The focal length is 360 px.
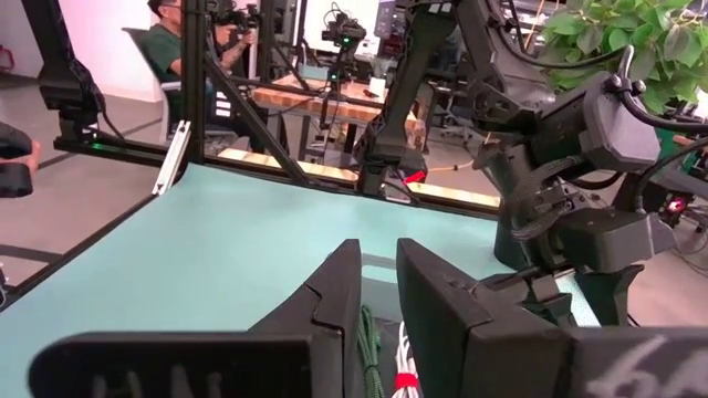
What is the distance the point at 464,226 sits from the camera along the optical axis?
69.7 cm

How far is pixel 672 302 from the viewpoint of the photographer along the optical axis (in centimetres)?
223.4

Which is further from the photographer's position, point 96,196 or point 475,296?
point 96,196

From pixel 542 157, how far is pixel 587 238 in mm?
81

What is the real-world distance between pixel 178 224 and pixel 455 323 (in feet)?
1.795

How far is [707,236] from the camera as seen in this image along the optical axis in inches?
121.16

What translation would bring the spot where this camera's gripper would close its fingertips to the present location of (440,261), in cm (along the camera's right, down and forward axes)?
(1.1, -0.3, -2.1)

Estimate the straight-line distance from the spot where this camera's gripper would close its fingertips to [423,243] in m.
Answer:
0.522

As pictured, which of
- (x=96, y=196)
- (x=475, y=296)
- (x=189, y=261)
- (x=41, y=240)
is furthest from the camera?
(x=96, y=196)

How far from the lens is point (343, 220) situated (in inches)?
25.08

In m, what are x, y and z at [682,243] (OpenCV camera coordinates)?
(2.784, 0.401, 3.009)

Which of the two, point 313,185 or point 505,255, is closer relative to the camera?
point 505,255

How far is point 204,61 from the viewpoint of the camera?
0.655 m

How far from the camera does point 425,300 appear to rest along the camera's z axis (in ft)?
0.260

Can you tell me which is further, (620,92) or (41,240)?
(41,240)

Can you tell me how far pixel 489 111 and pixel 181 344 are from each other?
34.7 centimetres

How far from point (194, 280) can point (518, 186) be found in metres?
0.378

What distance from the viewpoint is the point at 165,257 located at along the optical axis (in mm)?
467

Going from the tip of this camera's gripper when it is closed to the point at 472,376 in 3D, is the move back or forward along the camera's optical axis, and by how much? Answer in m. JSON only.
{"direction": "back", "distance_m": 0.051}

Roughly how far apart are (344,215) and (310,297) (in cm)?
58.6

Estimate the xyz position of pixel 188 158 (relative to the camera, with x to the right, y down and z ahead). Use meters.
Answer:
(-0.324, -0.075, 0.715)

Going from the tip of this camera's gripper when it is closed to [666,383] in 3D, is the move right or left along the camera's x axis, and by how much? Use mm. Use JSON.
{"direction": "right", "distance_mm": 23}

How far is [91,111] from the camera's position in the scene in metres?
0.697

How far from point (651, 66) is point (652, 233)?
0.260 m

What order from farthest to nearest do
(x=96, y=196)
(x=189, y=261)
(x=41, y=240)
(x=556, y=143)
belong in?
(x=96, y=196), (x=41, y=240), (x=189, y=261), (x=556, y=143)

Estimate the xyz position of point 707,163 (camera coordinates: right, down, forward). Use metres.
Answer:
(3.009, -0.280, 3.024)

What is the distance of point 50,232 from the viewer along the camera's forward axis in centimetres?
183.0
